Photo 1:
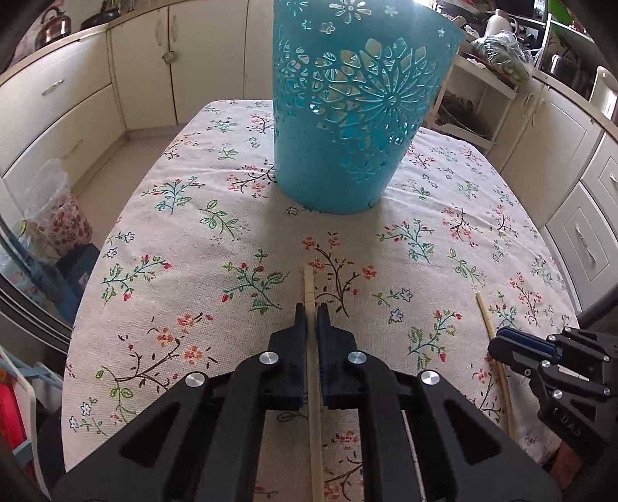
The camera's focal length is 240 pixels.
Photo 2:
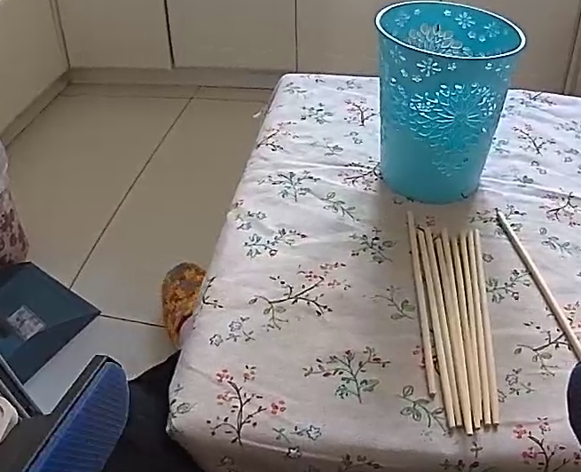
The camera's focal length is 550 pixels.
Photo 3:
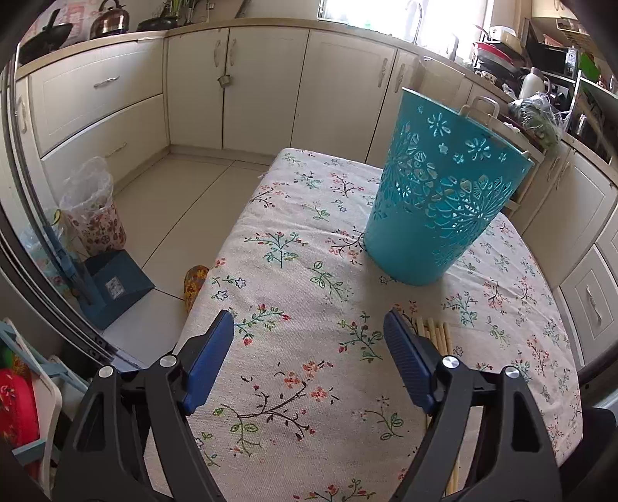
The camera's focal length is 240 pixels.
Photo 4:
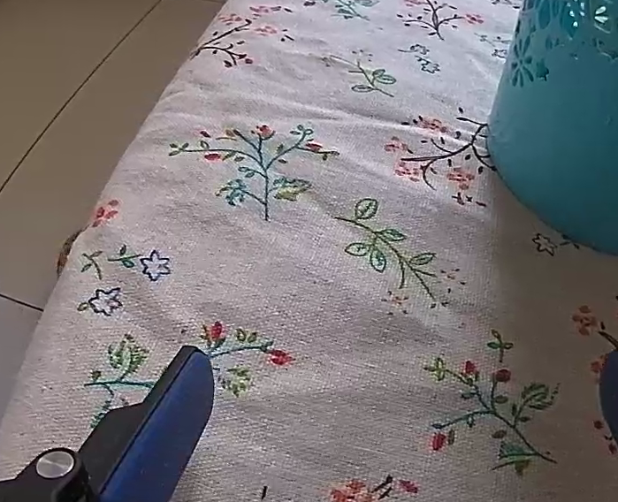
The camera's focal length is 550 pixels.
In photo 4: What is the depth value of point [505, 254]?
17.5 centimeters
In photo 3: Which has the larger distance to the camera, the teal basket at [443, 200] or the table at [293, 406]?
the teal basket
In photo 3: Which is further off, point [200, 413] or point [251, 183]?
point [251, 183]
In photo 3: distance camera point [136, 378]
6.1 centimeters
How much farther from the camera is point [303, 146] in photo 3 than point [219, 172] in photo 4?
90.0 centimeters
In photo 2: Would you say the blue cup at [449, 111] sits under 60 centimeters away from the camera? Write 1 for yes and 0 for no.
1
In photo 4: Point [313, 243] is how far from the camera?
17.0 centimeters
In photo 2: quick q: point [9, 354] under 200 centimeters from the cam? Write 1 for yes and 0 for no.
1
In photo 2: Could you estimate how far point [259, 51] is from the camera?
145.7 centimeters
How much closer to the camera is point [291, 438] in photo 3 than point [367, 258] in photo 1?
5.2 centimeters
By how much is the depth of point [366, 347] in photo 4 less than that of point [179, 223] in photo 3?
68.3 centimeters
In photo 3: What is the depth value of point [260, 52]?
75.6 centimeters
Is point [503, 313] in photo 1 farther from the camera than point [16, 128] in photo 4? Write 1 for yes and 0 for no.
0
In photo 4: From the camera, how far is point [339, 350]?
14.8 centimeters
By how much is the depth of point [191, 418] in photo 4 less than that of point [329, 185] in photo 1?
5.1 centimeters
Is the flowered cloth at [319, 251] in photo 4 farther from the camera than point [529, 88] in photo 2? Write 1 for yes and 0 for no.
0
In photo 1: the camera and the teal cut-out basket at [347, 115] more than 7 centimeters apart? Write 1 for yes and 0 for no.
1
